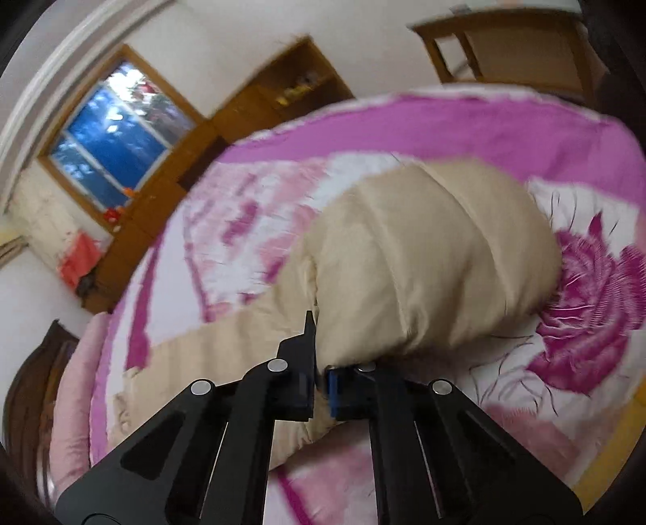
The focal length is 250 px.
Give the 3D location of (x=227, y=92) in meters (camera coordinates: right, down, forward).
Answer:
(-0.941, -1.699, 1.970)

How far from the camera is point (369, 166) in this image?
23.4 cm

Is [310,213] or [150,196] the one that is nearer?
[310,213]

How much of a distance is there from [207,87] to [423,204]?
274.0cm

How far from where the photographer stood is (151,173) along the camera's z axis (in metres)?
2.06

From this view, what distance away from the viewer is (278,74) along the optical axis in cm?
154.1

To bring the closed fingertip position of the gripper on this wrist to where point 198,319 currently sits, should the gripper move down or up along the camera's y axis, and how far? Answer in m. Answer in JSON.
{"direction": "down", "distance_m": 0.048}

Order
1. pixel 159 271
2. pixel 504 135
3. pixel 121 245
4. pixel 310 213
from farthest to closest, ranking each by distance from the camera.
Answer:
1. pixel 121 245
2. pixel 159 271
3. pixel 310 213
4. pixel 504 135

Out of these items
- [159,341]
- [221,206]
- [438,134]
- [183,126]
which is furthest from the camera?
[183,126]

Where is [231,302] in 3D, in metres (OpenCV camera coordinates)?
(-0.102, 0.051, 0.269)

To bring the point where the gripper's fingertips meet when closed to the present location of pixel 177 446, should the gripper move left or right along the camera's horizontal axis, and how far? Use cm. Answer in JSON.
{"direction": "left", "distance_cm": 3.7}

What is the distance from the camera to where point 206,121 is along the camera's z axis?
1.76 m

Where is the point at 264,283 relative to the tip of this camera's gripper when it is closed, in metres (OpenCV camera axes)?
(-0.056, -0.012, 0.113)

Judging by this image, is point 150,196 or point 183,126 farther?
point 183,126

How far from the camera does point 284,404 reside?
0.07 metres

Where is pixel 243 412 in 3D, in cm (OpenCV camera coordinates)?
(-2.1, 4.2, 5.5)

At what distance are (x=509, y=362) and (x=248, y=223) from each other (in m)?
0.36

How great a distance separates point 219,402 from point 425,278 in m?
0.08

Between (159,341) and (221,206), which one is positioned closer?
(159,341)

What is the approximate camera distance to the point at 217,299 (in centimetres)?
29.7

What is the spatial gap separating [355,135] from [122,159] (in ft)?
9.23

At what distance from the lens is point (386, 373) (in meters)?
0.07

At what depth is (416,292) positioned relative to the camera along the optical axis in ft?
0.26

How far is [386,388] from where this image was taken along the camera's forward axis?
0.07 metres

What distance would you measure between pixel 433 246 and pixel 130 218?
7.873 feet

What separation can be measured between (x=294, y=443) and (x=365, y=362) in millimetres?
76

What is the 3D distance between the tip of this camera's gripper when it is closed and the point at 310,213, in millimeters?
150
